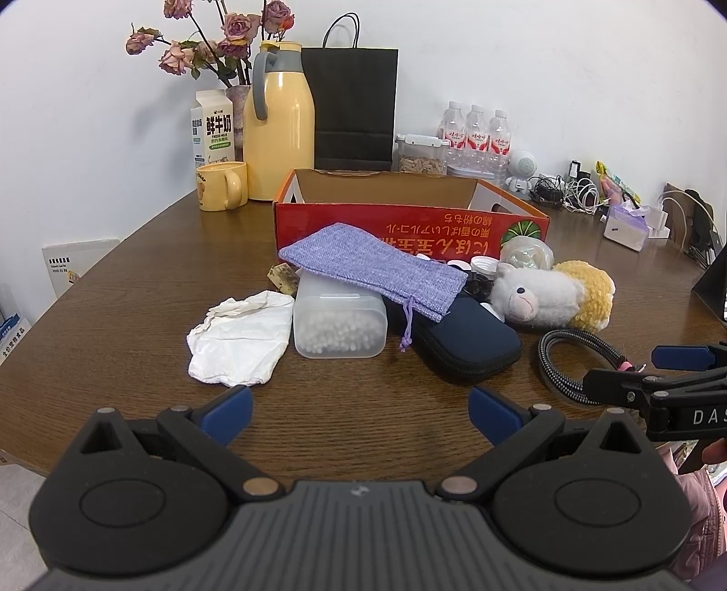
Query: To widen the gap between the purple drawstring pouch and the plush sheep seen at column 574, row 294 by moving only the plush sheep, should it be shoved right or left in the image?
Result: Right
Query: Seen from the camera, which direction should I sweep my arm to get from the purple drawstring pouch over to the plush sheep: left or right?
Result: Right
